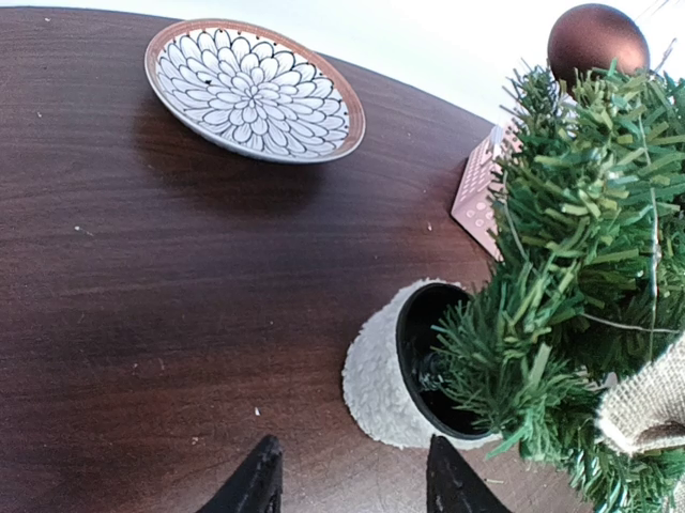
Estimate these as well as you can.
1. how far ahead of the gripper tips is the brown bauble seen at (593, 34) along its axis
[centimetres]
Still 6.7 centimetres.
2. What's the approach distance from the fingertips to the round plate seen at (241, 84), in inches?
Close to 10.9 inches.
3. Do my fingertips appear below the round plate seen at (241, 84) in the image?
Yes.
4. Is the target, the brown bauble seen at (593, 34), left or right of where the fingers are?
It's right for the brown bauble seen at (593, 34).
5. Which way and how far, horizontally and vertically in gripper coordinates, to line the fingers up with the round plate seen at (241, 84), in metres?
To center the round plate seen at (241, 84) on the tool axis, the gripper moves 0.107 metres to the left and 0.120 metres up.
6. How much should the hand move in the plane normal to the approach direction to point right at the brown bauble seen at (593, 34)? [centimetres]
In the gripper frame, pointing the fingers straight at the brown bauble seen at (593, 34) calls for a shift of 9.4 centimetres to the right and 12.9 centimetres up.
